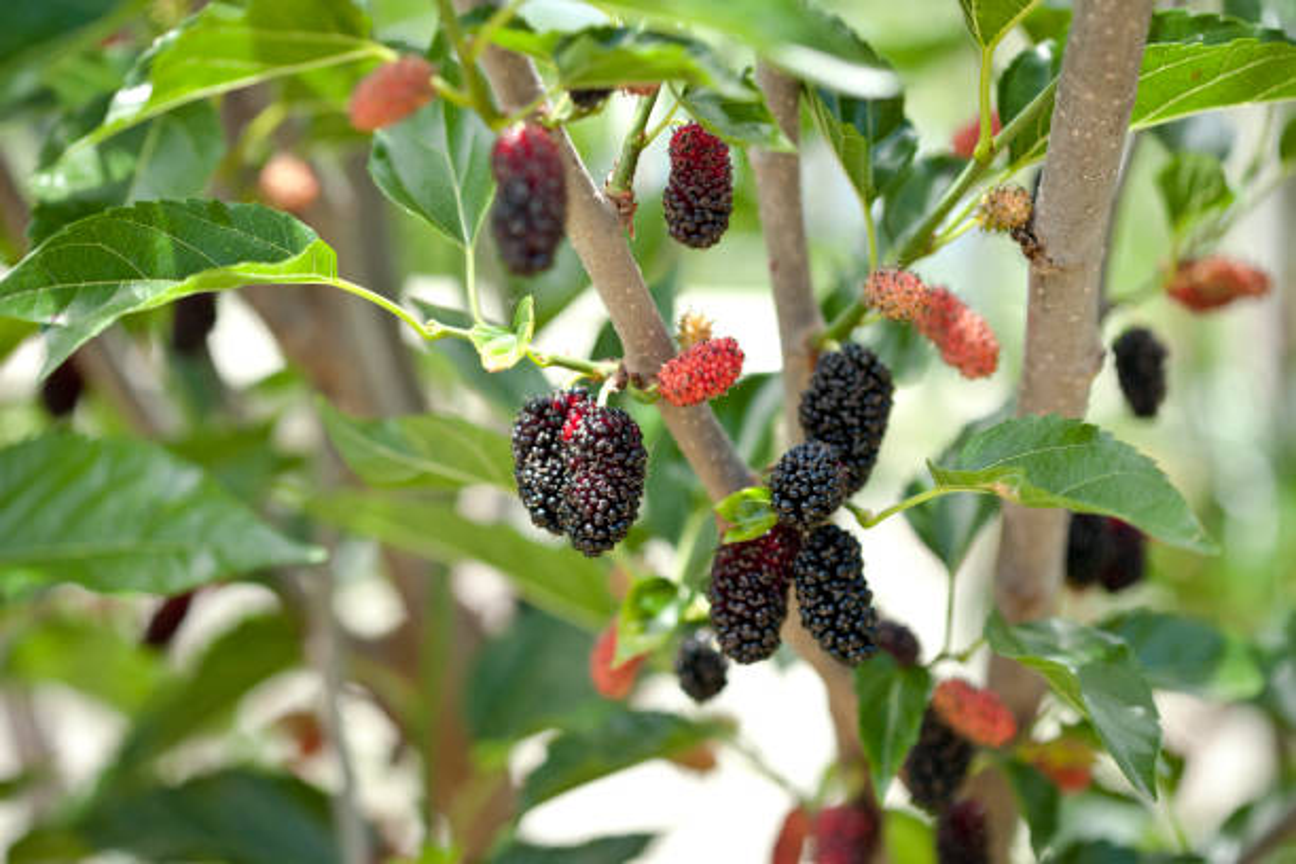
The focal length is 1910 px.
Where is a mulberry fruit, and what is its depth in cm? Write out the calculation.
Pixel: (600, 477)
Edges: (594, 555), (604, 409)
Span in pixels = √((604 − 594)² + (555 − 409)²) = 146 px
Actual span ≈ 2.3 cm
Distance = focal length × actual span / span in pixels = 1910 × 2.3 / 146 = 30.1 cm
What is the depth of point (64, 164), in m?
0.377
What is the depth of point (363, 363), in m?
0.540
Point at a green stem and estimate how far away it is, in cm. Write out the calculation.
Pixel: (911, 502)
Edges: (856, 517), (994, 490)
Span in pixels = √((994 − 856)² + (517 − 490)²) = 141 px
Actual span ≈ 2.4 cm
Distance = focal length × actual span / span in pixels = 1910 × 2.4 / 141 = 32.5 cm
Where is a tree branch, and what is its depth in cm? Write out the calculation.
Pixel: (795, 350)
Edges: (763, 64), (852, 763)
Span in pixels = √((852 − 763)² + (763 − 64)²) = 705 px
Actual span ≈ 13.5 cm
Distance = focal length × actual span / span in pixels = 1910 × 13.5 / 705 = 36.6 cm
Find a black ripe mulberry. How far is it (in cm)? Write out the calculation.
Pixel: (528, 198)
Edges: (528, 123), (528, 274)
Span in pixels = 274 − 123 = 151 px
Actual span ≈ 2.2 cm
Distance = focal length × actual span / span in pixels = 1910 × 2.2 / 151 = 27.8 cm
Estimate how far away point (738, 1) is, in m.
0.251
